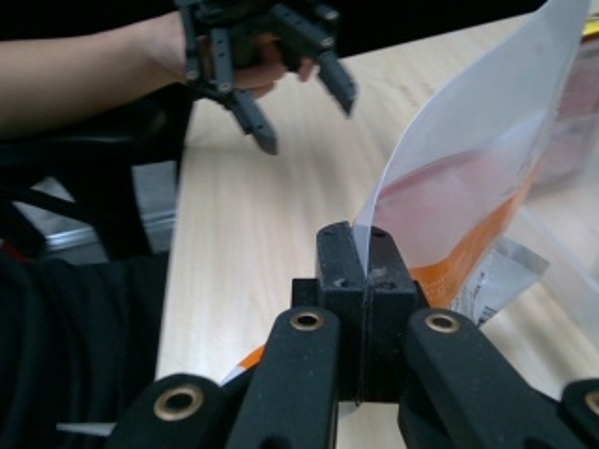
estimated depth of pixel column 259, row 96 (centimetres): 34.3
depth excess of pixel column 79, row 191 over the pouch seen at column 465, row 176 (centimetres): 36.0
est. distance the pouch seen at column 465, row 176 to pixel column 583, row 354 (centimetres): 16.6
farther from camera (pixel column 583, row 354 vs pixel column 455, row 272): pixel column 583, row 354
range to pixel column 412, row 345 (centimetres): 6.9
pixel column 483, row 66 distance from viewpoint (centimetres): 11.0
